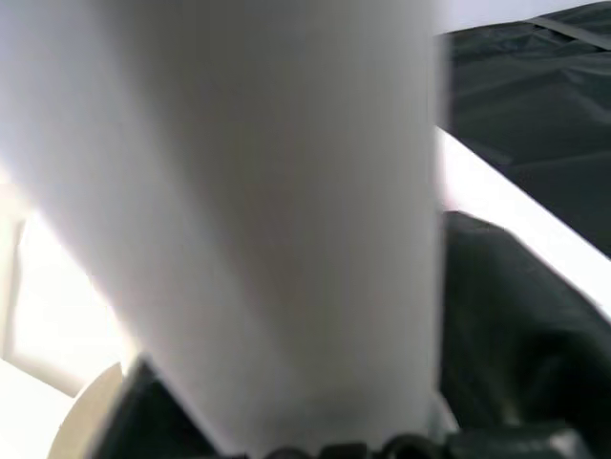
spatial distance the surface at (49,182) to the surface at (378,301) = 5.9 centimeters.
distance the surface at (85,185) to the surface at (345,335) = 4.9 centimeters.
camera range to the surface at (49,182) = 6.4 centimeters.
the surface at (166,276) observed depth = 6.2 centimeters.
